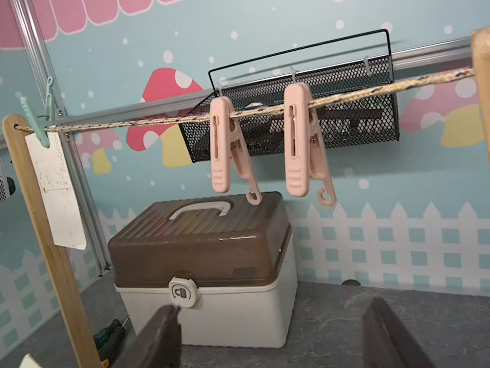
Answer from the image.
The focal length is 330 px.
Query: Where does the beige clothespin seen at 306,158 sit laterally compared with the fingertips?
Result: 2.0 centimeters right
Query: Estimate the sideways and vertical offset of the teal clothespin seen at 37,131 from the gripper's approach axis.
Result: 27.2 centimeters left, 7.4 centimeters down
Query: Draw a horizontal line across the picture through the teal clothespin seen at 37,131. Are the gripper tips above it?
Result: no
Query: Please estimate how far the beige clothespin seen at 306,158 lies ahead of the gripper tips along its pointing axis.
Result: 9.8 centimeters
